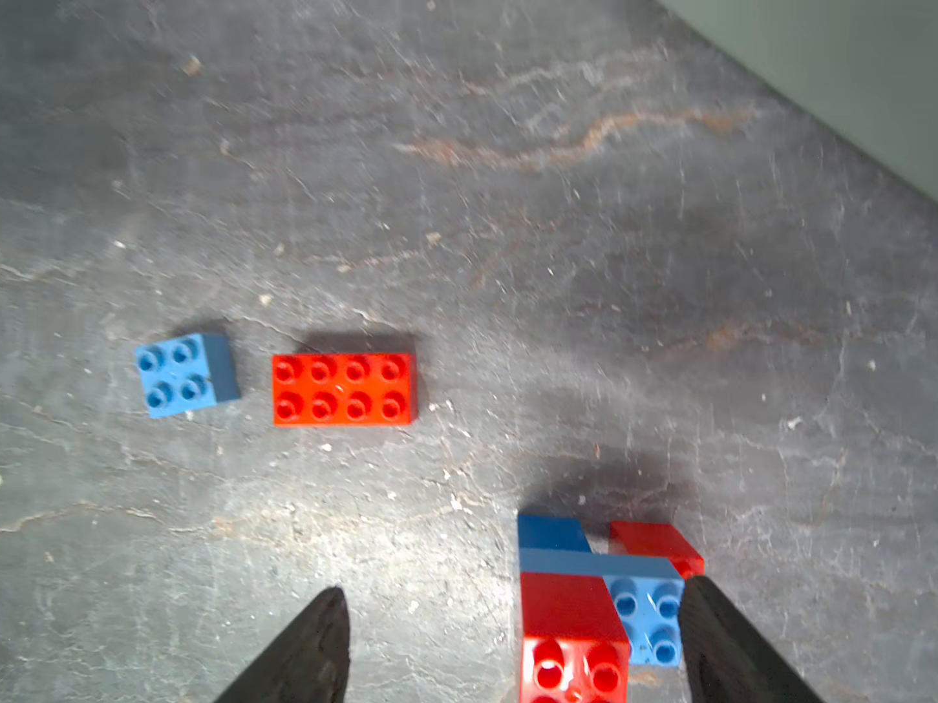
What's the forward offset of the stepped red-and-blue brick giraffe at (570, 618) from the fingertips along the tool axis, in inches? approx. 1.1 inches
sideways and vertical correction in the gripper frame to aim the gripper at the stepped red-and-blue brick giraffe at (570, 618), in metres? 0.018 metres right, then 0.037 metres down
